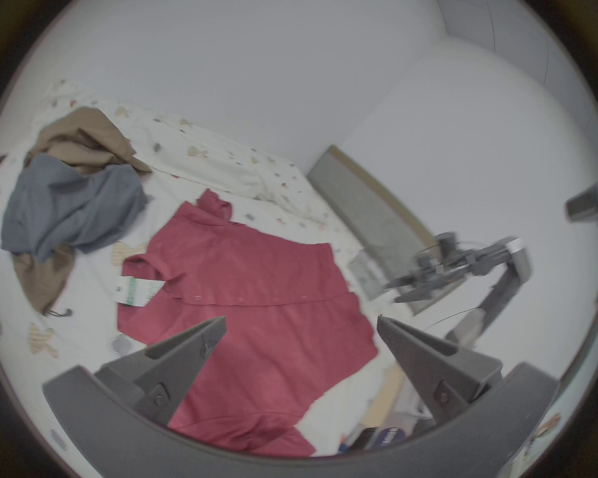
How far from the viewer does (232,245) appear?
1.372 ft

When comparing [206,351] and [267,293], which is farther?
[267,293]

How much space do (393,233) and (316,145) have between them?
979 millimetres

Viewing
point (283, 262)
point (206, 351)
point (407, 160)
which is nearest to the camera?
point (206, 351)

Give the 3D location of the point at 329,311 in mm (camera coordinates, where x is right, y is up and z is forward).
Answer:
(93, -220, 461)

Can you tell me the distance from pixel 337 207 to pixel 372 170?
450mm

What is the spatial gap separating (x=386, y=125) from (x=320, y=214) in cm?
110.9

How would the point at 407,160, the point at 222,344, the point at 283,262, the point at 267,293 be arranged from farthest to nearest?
the point at 407,160 > the point at 283,262 > the point at 267,293 > the point at 222,344

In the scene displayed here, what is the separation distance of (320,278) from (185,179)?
599 millimetres

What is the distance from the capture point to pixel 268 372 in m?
0.245

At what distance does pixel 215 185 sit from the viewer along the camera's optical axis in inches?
22.03

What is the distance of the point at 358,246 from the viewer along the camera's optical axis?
107.1 centimetres

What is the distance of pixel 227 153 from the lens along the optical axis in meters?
0.720

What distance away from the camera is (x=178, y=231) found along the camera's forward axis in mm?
339

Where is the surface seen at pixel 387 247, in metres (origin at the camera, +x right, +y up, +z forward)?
(0.607, -0.055, 1.023)

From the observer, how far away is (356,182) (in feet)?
3.955

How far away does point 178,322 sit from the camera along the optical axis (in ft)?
0.682

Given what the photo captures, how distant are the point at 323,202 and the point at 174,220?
1.112m

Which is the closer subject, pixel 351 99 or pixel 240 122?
pixel 240 122

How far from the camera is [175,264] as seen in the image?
0.283 m

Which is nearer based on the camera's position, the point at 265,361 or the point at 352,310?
the point at 265,361

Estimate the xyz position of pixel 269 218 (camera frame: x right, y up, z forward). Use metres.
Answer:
(-0.118, 0.086, 0.647)

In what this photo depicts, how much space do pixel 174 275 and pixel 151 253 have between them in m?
0.077
